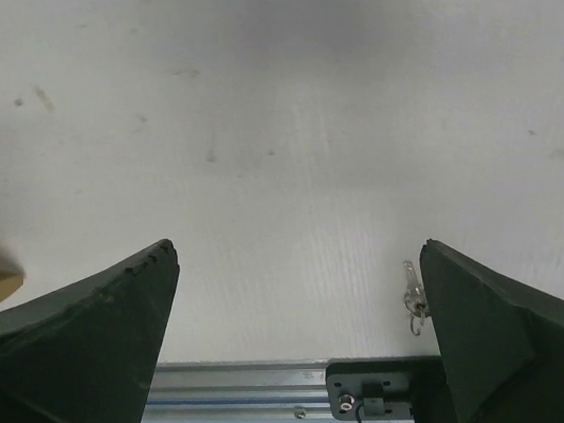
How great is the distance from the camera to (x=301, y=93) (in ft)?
0.709

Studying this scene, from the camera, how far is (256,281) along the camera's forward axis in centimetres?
29.5

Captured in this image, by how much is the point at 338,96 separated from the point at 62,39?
5.77 inches

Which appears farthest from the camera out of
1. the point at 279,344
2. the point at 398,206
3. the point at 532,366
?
the point at 279,344

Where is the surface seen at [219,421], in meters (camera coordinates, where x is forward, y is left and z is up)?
(0.404, 0.060, -0.202)

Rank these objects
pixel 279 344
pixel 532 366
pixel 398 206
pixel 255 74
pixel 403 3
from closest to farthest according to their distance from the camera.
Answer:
pixel 532 366 → pixel 403 3 → pixel 255 74 → pixel 398 206 → pixel 279 344

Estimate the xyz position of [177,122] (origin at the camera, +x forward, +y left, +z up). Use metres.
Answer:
(0.234, 0.059, 0.051)

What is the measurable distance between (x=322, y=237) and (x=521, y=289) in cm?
17.3

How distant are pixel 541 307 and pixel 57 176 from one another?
270mm

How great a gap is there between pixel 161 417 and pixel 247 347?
15.0cm

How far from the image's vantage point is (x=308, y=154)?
0.235m

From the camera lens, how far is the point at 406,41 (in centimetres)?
19.5

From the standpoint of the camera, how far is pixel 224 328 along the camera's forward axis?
32.7 centimetres

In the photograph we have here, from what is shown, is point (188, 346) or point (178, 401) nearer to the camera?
point (188, 346)

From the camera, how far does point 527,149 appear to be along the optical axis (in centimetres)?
21.7

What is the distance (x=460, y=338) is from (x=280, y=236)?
16.6 centimetres

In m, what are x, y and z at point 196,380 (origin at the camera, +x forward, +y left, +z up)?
(0.372, 0.076, -0.150)

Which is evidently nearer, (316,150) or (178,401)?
(316,150)

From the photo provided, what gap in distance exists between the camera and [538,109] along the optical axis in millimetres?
204

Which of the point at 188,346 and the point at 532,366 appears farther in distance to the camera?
the point at 188,346

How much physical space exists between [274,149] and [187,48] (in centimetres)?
7.0

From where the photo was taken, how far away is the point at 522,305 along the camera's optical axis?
0.086 m

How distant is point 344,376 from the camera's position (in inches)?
13.65
